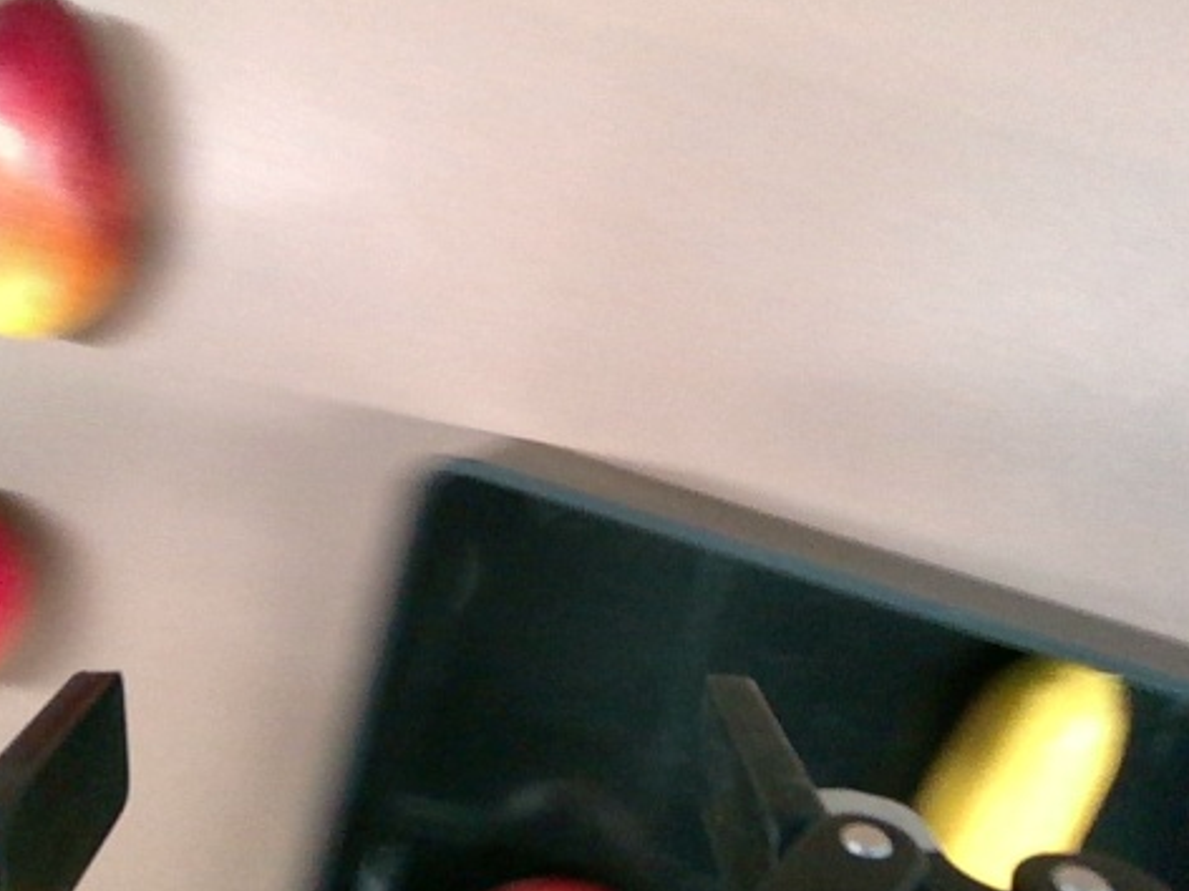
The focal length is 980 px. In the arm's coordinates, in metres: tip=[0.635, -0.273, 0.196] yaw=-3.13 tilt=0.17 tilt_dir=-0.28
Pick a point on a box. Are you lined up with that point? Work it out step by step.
Box: at (545, 678)
Going straight down, the gripper lands at: (533, 509)
Gap right in the picture ≈ 0.003 m
Gap up in the picture ≈ -0.062 m
Picture right, in the arm's axes = (cos(yaw), sin(yaw)) = (cos(-3.13), sin(-3.13)) = (-1.000, -0.012)
Picture up, in the arm's axes = (-sin(yaw), cos(yaw)) = (0.012, -1.000)
Move = gap right * picture right + gap up * picture up = 0.003 * (-1.000, -0.012) + (-0.062) * (0.012, -1.000) = (-0.004, 0.062) m
Target = tip + move = (0.635, -0.273) + (-0.004, 0.062) = (0.631, -0.211) m
Length of the move = sqrt((-0.004)^2 + 0.062^2) = 0.062 m
Lined up (within 0.02 m)? 0.062 >= 0.02, so no
